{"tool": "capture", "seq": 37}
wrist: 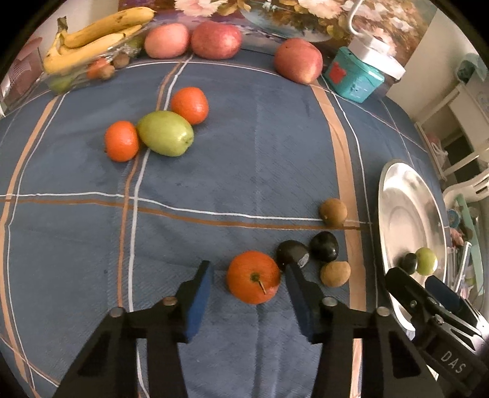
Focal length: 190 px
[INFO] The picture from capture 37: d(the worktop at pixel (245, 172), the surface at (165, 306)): 5 in
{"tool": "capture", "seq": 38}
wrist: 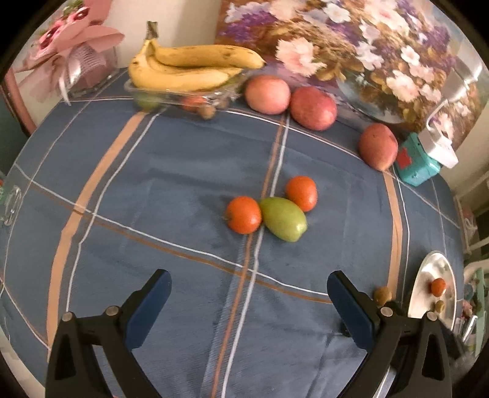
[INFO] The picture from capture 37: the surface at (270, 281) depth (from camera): 5 in
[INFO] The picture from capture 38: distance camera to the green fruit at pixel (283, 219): 7 in
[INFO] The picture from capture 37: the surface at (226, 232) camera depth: 6 in
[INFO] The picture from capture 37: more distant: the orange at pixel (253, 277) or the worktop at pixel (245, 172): the worktop
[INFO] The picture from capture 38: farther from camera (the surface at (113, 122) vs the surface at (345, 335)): the surface at (113, 122)
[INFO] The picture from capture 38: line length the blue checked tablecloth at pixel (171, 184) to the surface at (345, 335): 11 in
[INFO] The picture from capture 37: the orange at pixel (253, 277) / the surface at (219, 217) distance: 2 in
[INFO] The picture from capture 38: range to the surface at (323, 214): 8 in
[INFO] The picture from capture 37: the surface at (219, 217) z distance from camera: 6 in
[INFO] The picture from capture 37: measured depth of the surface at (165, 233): 5 in
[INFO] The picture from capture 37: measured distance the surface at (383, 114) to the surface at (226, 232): 17 in
